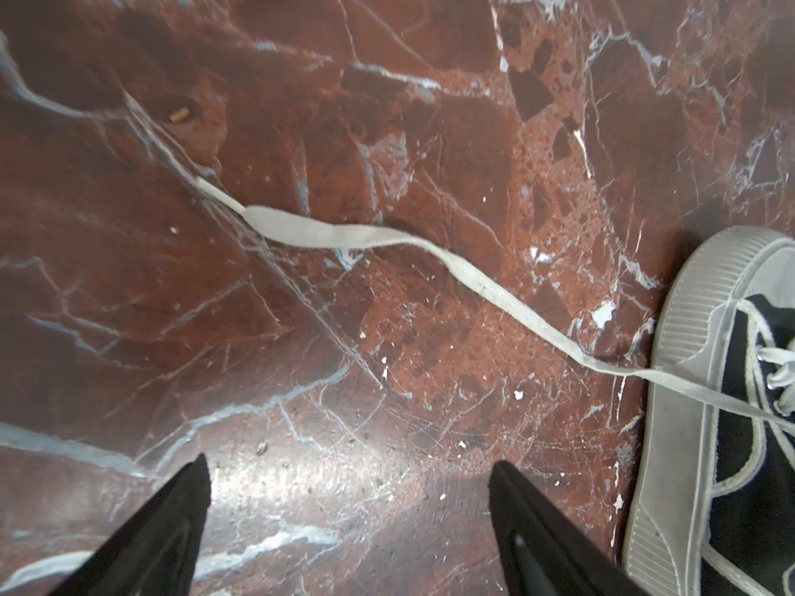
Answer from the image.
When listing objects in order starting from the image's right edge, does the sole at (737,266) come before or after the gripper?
before
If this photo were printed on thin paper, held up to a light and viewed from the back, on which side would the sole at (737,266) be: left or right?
left
